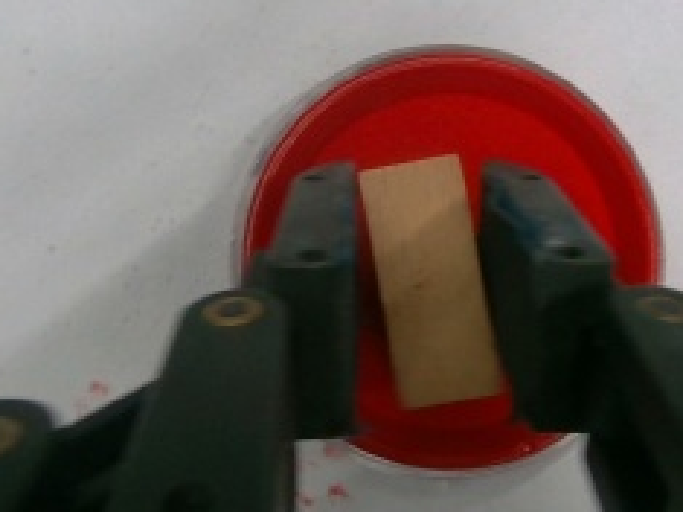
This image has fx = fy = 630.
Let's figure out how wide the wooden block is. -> 16 mm
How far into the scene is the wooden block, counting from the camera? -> 102 mm
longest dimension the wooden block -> 39 mm
